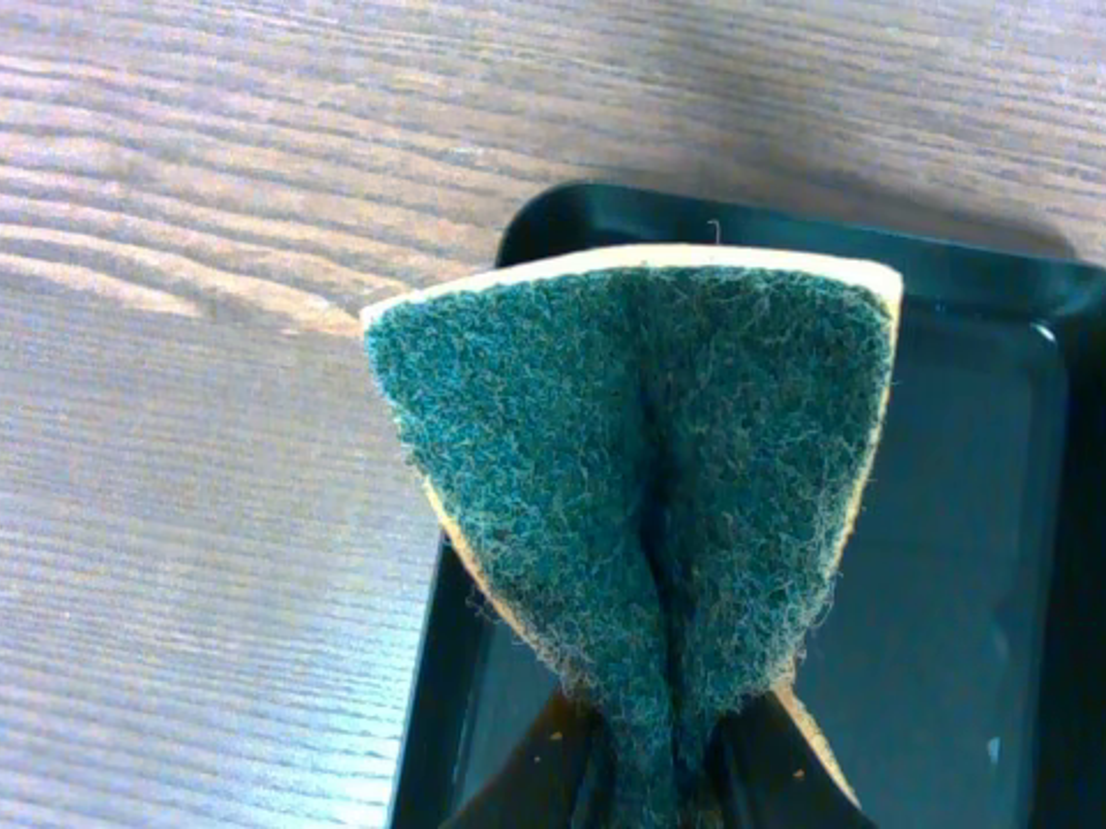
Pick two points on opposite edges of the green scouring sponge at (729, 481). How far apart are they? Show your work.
Physical size ≈ 4.4 cm
Opposite edges: (480, 585), (880, 419)
Size in pixels = √((880 − 480)² + (585 − 419)²) = 433 px
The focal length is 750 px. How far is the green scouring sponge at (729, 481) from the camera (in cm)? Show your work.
Distance = focal length × physical size ÷ size in pixels = 750 × 4.4 ÷ 433 = 7.6 cm
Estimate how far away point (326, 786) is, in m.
0.224
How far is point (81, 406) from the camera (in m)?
0.236
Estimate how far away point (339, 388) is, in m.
0.238
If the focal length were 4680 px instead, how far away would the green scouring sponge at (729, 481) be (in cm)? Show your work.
Distance = focal length × physical size ÷ size in pixels = 4680 × 4.4 ÷ 433 = 47.6 cm
